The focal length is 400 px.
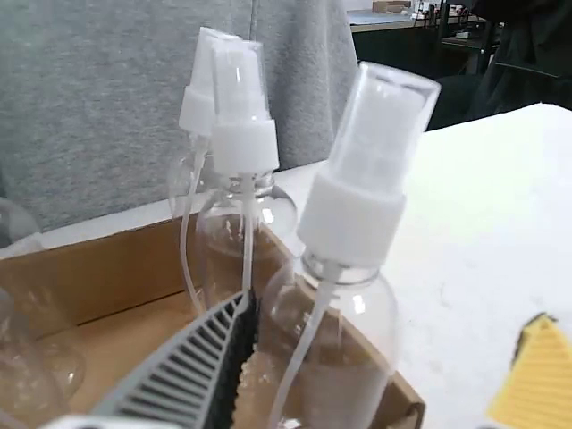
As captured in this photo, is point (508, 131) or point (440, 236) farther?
point (508, 131)

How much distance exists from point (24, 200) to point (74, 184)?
0.04 m

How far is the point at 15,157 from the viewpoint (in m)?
0.28

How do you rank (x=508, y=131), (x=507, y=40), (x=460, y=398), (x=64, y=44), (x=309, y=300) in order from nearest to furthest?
(x=309, y=300)
(x=460, y=398)
(x=64, y=44)
(x=508, y=131)
(x=507, y=40)

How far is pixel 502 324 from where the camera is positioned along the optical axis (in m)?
0.23

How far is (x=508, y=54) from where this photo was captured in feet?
4.58

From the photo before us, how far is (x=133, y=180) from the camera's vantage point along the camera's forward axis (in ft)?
1.06

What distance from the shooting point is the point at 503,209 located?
31.8 cm

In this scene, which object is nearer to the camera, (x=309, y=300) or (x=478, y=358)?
(x=309, y=300)

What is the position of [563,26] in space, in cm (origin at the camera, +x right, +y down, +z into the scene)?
(84.5, -57.7, 122.3)

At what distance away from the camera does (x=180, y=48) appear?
0.30 m

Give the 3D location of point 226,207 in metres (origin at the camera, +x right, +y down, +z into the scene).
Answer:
(-0.024, -0.003, 0.158)

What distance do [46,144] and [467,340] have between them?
0.30 meters

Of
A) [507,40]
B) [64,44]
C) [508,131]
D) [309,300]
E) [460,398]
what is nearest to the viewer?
[309,300]

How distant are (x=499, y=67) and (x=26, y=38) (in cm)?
154.6

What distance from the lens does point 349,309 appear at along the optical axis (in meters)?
0.10

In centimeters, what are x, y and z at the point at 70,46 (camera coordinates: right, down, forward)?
(-14.1, -11.0, 26.4)

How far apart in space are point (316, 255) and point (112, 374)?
6.59 inches

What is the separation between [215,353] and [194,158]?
0.11 meters

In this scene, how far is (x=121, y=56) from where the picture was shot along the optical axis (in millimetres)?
281

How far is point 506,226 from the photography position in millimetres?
301

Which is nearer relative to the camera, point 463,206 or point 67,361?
point 67,361

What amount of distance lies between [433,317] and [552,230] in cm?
13.4
